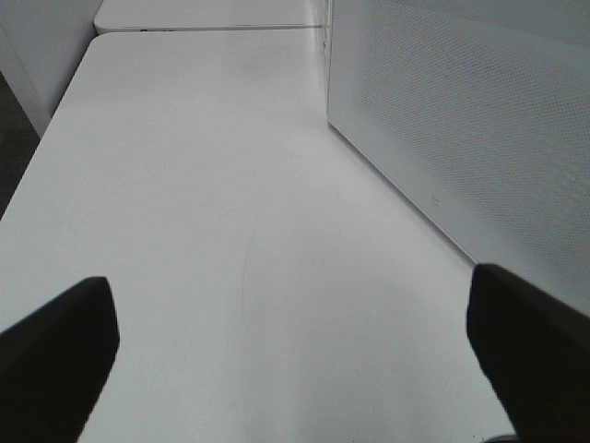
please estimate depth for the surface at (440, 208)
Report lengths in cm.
About 41.9 cm.
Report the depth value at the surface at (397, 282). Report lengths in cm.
The camera is 40.7 cm from the surface at (397, 282).
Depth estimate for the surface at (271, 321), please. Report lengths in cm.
Close to 38.5 cm.
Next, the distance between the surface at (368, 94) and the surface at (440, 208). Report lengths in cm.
approx 12.8 cm
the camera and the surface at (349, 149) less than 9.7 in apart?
nope
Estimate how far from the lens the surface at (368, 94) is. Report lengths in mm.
441 mm.
